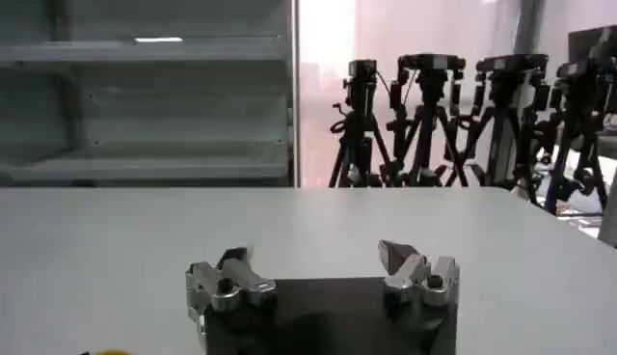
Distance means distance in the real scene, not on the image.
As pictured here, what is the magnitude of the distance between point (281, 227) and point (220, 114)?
3.322ft

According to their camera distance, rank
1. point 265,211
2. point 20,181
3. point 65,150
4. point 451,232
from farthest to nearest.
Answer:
point 65,150 > point 20,181 > point 265,211 > point 451,232

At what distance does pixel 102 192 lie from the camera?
60.9cm

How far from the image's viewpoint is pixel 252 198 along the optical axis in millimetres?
573

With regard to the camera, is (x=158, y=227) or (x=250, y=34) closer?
(x=158, y=227)

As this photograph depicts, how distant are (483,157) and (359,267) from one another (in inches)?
48.80

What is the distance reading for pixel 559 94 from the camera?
121.2 centimetres

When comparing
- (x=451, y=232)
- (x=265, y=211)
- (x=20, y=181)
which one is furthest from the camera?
(x=20, y=181)

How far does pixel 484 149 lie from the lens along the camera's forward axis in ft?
4.467

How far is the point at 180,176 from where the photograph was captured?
3.430 ft

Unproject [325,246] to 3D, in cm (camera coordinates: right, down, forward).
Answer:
(1.6, 7.8, 40.0)

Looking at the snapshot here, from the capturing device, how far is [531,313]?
0.923 feet

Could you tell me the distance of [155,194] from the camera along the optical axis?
594mm

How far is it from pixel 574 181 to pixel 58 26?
202.5 cm

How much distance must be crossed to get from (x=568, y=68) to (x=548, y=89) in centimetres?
25.4

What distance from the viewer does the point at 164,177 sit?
1.044m

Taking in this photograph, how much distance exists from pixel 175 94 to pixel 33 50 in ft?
1.505

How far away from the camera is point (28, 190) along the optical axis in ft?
2.025

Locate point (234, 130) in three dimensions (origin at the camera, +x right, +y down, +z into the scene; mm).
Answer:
(-330, -225, 1358)

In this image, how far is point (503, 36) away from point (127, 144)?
5.897 ft

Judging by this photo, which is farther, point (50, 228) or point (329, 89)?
point (329, 89)

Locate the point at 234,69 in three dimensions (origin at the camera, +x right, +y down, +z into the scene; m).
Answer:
(-0.315, -0.461, 1.294)

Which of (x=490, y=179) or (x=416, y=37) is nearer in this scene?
(x=490, y=179)
